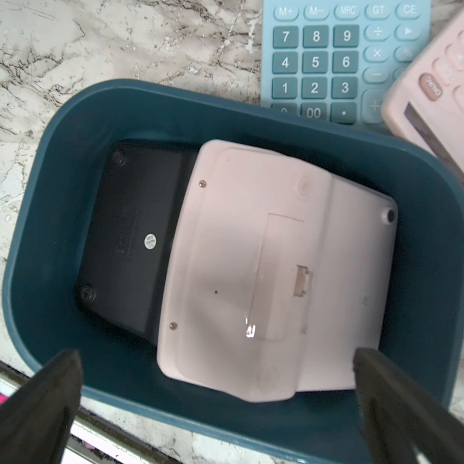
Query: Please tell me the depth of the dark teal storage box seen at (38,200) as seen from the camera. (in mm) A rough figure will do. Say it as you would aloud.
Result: one hundred sixty-eight millimetres
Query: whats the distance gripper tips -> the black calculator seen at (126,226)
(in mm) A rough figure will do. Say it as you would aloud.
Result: one hundred twenty-three millimetres
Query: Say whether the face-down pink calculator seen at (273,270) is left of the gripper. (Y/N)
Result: N
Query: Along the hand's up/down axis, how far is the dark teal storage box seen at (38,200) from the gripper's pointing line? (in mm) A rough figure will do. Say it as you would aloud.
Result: up sixteen millimetres
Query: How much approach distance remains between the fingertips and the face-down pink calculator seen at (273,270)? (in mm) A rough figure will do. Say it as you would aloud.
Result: fifty millimetres
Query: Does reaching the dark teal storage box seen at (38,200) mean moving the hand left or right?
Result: left
